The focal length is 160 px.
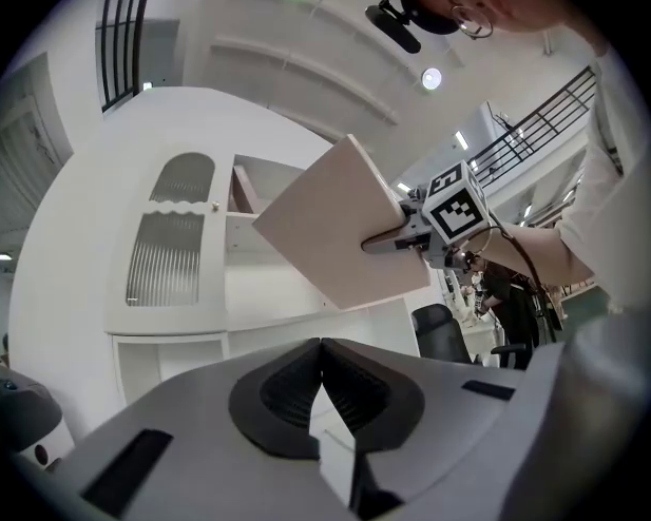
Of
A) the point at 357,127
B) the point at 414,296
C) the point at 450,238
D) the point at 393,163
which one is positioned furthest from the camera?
the point at 393,163

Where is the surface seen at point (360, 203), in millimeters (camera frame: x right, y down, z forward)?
(52, -86, 227)

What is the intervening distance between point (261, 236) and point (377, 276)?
42.1 cm

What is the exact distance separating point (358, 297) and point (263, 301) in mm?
384

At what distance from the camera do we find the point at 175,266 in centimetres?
27.8

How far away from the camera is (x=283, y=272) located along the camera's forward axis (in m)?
0.666

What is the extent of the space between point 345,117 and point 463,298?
15.464 ft

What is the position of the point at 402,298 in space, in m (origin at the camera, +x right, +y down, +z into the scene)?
(0.345, 0.173, 0.663)

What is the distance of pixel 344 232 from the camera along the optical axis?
10.43 inches

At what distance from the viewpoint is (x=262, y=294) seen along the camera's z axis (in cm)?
58.1

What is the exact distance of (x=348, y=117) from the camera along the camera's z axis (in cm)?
332.1

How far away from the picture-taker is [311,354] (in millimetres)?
92

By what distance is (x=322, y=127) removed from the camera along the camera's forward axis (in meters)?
3.470

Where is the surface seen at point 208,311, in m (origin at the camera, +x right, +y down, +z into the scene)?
(-0.246, 0.108, 0.282)

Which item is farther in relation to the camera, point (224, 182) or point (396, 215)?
point (224, 182)

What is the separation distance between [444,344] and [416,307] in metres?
0.330

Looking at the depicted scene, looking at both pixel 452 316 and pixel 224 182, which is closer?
pixel 224 182

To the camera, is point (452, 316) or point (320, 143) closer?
point (452, 316)

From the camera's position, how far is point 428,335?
2.781 ft

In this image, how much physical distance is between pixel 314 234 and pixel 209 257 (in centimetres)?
25.8

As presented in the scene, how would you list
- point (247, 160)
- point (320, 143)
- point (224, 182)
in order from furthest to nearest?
point (320, 143) → point (247, 160) → point (224, 182)

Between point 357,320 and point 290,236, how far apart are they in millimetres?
631

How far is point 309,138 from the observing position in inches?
50.68
